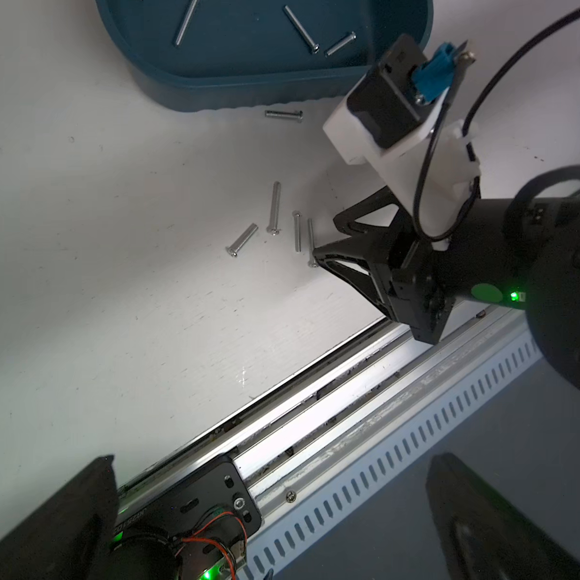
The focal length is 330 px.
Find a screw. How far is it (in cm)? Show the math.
Pixel: (236, 246)
Edges: (229, 254), (257, 227)
Apparent size = √((257 − 229)² + (254 − 227)²) = 39 px
Physical size ≈ 3.3 cm
Distance from the camera = focal length × physical size ÷ apparent size = 330 × 3.3 ÷ 39 = 27.9 cm
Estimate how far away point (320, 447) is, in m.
0.311
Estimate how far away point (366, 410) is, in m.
0.323
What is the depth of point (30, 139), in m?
0.237
